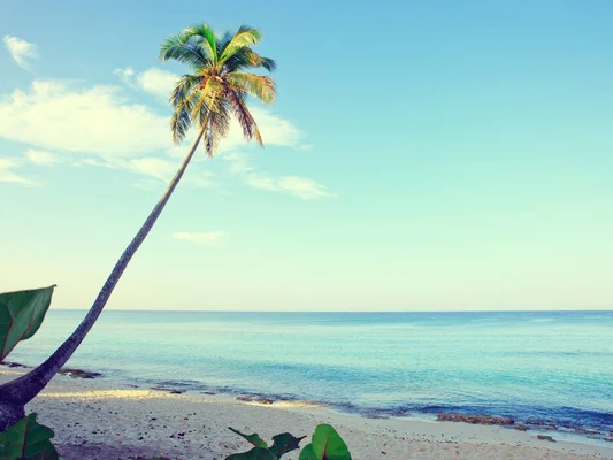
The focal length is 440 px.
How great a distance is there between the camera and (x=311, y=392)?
81.3ft

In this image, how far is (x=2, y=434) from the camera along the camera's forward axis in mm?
894

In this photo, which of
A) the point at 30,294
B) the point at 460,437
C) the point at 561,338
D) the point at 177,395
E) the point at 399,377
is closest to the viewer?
the point at 30,294

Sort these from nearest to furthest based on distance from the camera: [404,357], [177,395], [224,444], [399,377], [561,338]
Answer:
1. [224,444]
2. [177,395]
3. [399,377]
4. [404,357]
5. [561,338]

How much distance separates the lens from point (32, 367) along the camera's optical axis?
3045 centimetres

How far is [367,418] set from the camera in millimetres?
18801

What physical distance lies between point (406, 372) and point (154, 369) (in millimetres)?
18458

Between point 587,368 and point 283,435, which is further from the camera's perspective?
point 587,368

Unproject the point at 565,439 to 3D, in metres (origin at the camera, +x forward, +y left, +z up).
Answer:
(15.97, -9.39, -7.61)

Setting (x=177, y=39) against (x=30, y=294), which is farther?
(x=177, y=39)

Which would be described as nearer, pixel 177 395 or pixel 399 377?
pixel 177 395

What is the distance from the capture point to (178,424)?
49.0ft

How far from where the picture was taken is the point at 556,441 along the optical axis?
15.7 m

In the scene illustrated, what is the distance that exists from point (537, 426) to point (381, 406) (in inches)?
265

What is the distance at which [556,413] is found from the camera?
19993mm

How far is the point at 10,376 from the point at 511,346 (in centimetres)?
4882

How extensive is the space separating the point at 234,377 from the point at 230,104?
67.0 ft

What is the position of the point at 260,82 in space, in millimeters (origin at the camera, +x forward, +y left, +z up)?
(14127, 1460, 4709)

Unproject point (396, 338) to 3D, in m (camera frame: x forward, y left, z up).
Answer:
(66.72, -13.56, -16.38)

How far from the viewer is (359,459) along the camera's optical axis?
41.1 ft

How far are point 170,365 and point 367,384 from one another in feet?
55.0

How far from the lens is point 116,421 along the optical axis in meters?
14.6

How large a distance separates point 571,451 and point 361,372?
18.6 metres
